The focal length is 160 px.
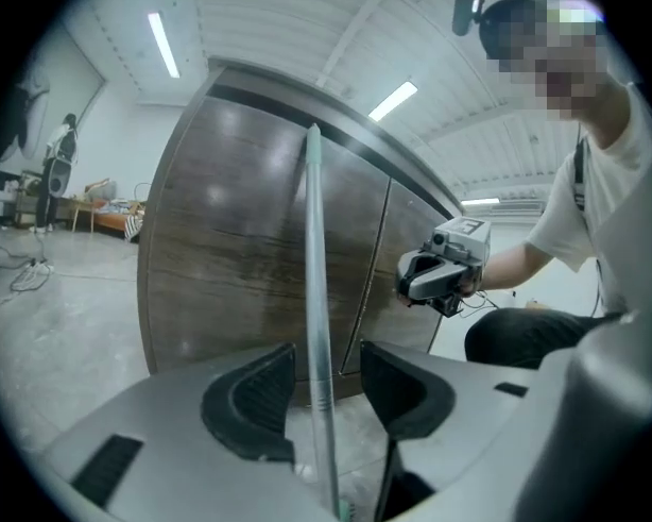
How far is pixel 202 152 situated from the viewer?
0.171 meters

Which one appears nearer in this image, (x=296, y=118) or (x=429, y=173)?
(x=296, y=118)

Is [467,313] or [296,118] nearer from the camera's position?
[296,118]

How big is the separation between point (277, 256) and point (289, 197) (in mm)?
95

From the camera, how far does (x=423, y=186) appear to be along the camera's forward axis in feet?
1.163

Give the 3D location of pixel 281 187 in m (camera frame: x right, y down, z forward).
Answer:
(-0.068, -0.113, 0.230)

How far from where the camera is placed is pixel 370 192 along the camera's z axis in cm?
29.7

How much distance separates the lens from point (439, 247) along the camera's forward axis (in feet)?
0.710

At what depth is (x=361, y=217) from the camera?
0.976 ft

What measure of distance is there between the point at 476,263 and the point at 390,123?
3209mm

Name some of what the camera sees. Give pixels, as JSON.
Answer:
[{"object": "handle", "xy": [315, 308]}]

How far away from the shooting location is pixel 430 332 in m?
0.468

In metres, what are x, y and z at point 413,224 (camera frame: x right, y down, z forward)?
(0.216, -0.090, 0.361)

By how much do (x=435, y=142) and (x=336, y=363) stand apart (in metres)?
3.586

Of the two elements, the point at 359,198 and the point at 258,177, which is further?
the point at 359,198

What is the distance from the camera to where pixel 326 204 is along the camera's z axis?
0.264 meters

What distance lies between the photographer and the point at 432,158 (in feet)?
8.524

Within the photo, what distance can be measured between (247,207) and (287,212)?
0.059 metres
